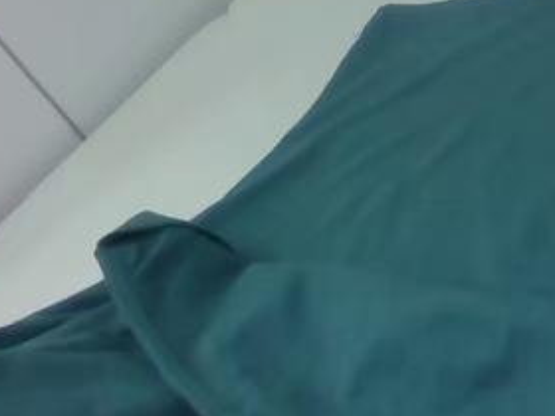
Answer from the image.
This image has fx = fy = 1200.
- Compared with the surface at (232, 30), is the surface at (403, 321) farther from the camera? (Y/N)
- N
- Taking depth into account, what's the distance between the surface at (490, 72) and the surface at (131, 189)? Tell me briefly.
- About 0.319 m, straight-line.
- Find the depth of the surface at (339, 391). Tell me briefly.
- 0.461 m.
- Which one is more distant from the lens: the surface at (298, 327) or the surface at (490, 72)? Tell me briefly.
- Looks like the surface at (490, 72).
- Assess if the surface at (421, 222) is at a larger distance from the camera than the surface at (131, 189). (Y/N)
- N
